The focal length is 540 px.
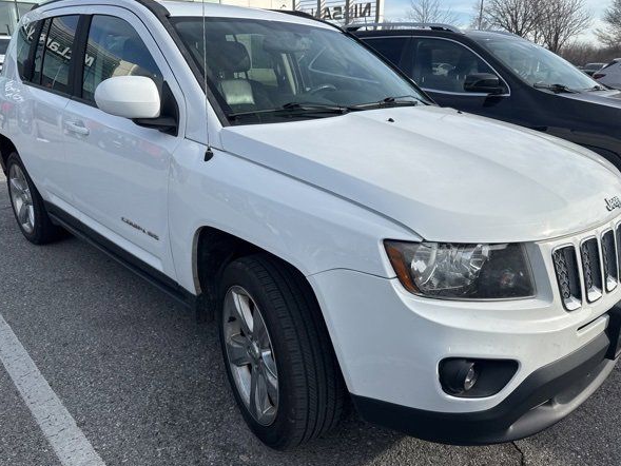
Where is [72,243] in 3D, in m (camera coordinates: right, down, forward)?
(-2.04, 0.09, 4.65)

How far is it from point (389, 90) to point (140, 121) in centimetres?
148

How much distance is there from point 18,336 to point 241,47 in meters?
2.09

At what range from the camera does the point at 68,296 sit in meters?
3.66

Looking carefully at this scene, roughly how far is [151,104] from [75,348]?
1.50 meters

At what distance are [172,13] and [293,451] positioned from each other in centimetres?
220

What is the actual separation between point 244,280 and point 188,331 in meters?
1.27

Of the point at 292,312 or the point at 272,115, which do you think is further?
the point at 272,115

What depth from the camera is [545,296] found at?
172 centimetres

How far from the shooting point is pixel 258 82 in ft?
8.69

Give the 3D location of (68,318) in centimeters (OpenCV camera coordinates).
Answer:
(-150, 53, 336)

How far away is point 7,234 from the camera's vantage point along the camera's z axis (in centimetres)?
487

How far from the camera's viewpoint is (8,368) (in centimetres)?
284

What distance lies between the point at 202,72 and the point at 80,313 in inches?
71.9

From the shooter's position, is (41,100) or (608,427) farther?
(41,100)

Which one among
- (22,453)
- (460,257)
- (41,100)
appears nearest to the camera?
(460,257)

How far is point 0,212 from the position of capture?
554cm

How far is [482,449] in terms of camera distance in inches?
90.2

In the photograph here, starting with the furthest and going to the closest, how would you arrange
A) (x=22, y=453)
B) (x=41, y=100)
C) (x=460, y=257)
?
(x=41, y=100) → (x=22, y=453) → (x=460, y=257)

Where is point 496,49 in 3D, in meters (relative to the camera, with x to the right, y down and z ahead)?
(1.82, -1.81, 5.29)

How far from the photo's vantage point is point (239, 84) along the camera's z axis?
2572mm

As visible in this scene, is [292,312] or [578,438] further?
[578,438]

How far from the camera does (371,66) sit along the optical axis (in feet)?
11.1
